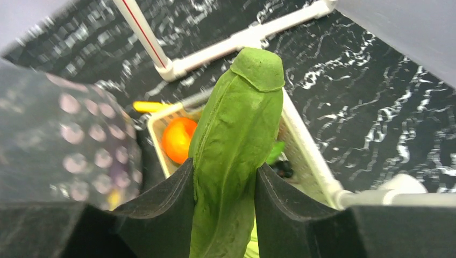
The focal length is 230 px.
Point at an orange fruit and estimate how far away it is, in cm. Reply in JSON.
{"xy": [179, 130], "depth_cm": 39.0}
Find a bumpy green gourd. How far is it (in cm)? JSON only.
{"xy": [233, 140], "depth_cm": 12.1}
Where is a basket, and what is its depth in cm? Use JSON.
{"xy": [312, 179], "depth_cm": 36.8}
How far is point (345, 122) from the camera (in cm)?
45.0
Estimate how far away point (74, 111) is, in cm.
30.5
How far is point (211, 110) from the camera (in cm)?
12.9
